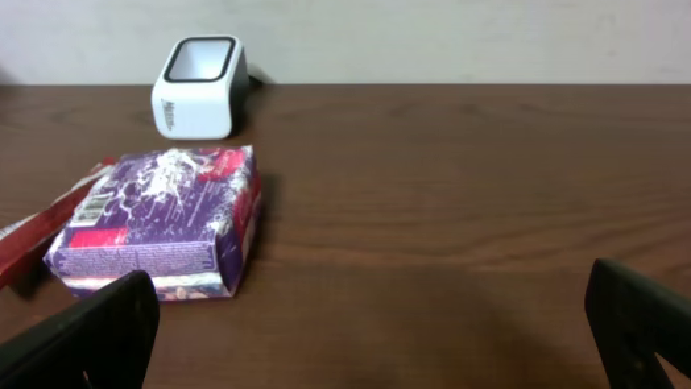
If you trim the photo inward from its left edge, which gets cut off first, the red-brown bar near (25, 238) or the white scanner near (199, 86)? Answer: the red-brown bar
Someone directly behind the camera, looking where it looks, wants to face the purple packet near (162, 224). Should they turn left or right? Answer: left
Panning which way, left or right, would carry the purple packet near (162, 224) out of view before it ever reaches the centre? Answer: right
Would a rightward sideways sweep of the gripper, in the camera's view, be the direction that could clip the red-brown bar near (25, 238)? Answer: no
